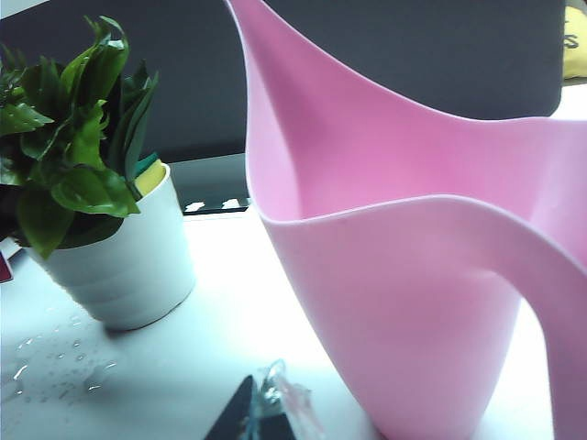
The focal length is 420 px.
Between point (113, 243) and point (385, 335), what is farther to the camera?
point (113, 243)

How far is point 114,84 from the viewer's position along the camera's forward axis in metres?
0.352

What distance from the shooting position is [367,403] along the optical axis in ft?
0.787

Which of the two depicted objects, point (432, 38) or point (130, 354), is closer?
point (130, 354)

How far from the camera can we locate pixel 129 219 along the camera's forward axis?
0.380m

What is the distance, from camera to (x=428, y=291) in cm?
15.9

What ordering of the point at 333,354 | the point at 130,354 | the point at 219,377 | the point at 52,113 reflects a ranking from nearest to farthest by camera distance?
the point at 333,354 → the point at 52,113 → the point at 219,377 → the point at 130,354

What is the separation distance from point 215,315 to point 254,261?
3.53 inches

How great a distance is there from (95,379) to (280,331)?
0.184 meters

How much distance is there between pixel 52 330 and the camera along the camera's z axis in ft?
1.625

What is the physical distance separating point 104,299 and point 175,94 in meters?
0.385

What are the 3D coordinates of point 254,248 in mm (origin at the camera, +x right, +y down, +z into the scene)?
(-56, 38, 525)

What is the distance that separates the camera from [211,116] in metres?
0.682

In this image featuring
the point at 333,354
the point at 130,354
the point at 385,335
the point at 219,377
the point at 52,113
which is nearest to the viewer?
the point at 385,335

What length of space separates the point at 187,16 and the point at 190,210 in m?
0.310

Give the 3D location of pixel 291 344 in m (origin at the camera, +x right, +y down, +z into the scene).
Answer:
(-0.007, 0.111, 0.369)

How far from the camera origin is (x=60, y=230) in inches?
13.16

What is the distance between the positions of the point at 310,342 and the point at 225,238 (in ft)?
0.810

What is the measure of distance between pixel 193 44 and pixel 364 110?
45.2 cm

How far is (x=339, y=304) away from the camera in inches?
6.95

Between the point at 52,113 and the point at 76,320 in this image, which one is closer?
the point at 52,113

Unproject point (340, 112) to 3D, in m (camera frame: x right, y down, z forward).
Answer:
(0.026, -0.067, 0.262)

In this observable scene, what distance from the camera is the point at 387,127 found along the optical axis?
259 millimetres
